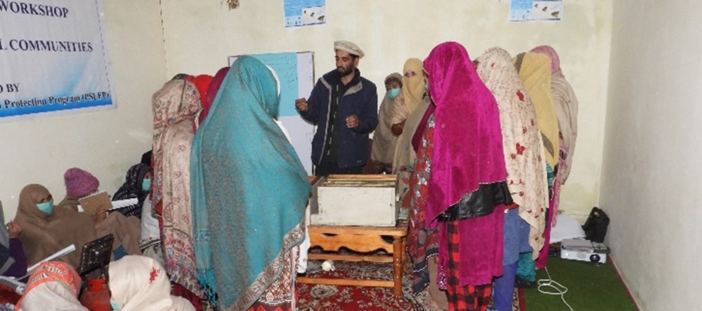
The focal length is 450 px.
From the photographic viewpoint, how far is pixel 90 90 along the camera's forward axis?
3.62 meters

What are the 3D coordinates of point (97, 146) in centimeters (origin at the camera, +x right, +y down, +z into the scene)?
(-210, -8, 374)

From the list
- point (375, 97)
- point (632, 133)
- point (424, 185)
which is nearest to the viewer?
point (424, 185)

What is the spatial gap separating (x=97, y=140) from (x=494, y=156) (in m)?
3.19

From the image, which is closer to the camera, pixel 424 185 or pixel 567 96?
pixel 424 185

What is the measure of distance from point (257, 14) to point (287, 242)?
10.3 ft

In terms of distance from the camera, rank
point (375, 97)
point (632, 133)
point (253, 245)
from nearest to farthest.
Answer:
point (253, 245)
point (632, 133)
point (375, 97)

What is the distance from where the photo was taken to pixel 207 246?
7.26 feet

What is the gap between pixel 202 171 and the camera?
2088 mm

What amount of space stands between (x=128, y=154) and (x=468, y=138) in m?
3.27

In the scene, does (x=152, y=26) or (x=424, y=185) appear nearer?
(x=424, y=185)

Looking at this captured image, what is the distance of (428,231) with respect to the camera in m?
2.61

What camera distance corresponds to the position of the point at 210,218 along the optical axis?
6.87 feet

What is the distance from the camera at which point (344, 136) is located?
375 cm

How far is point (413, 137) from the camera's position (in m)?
2.77

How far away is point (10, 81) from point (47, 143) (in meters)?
0.50

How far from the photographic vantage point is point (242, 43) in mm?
4617

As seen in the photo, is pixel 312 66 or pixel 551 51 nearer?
pixel 551 51

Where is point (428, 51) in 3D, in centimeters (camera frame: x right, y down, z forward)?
(74, -98, 428)

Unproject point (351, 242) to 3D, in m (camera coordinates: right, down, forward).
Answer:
(0.00, 0.55, 2.88)

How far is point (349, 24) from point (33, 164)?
2.84 metres

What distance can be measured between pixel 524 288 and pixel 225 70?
2.44 metres

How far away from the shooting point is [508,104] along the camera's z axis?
2377mm
